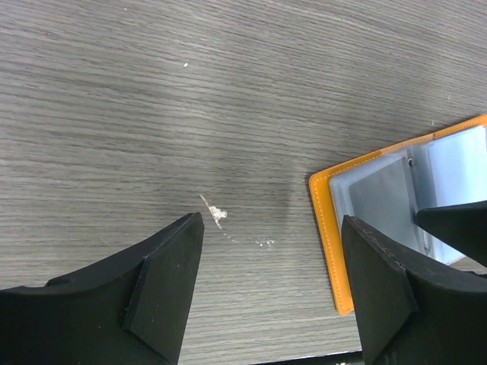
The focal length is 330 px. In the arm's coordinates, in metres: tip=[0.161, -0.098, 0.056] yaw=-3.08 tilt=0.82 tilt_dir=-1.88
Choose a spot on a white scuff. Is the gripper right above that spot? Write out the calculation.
White scuff: at (219, 214)
Spot straight below the gripper: (241, 204)
Gap right in the image ≈ -0.012 m
Gap up in the image ≈ -0.004 m
Image right, in the arm's axes = (cos(yaw), sin(yaw)) = (cos(-3.08), sin(-3.08)) = (-0.998, -0.062)
Image up, in the arm's axes = (-sin(yaw), cos(yaw)) = (0.062, -0.998)
Move = gap right · image right + gap up · image up = -0.012 · (-0.998, -0.062) + (-0.004) · (0.062, -0.998) = (0.012, 0.005) m
Target = tip + move = (0.161, -0.098) + (0.012, 0.005) = (0.173, -0.093) m
Length of the move = √(0.012² + 0.005²) = 0.013 m
Lined up (within 0.02 m)? 0.013 < 0.02, so yes
